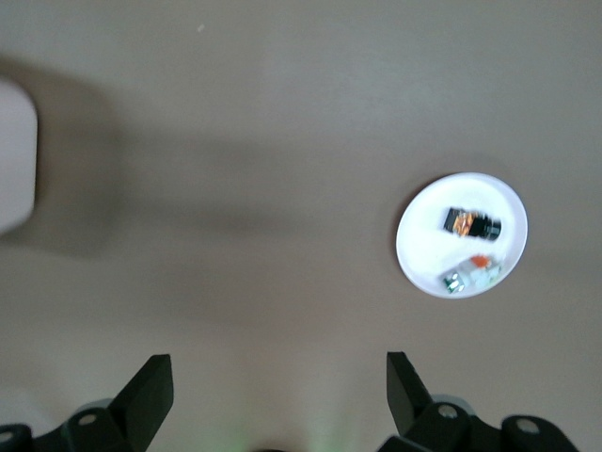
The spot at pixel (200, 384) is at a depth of 61.5 cm.
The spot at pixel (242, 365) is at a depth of 60.2 cm.
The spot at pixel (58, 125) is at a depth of 49.0 cm.
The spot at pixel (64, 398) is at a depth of 62.9 cm.
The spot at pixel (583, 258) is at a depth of 53.8 cm.
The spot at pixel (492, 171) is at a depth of 50.2 cm.
